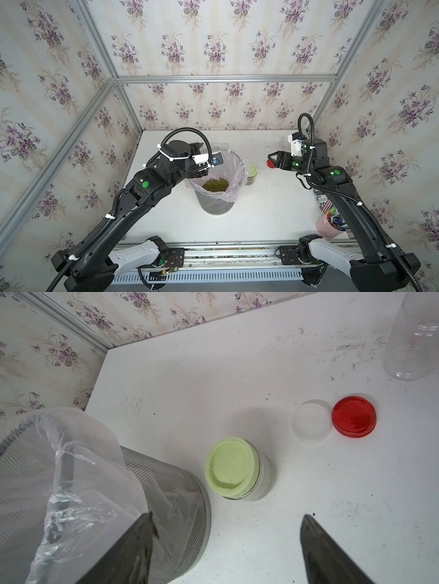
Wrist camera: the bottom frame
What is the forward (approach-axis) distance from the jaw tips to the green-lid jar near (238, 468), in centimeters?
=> 15.5 cm
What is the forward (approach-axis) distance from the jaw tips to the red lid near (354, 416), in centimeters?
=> 22.4 cm
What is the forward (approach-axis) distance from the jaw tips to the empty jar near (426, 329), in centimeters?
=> 18.8 cm
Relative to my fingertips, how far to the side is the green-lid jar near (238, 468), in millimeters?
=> Right by 18 mm
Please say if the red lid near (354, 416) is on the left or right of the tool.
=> Right
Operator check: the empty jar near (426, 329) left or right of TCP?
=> Right
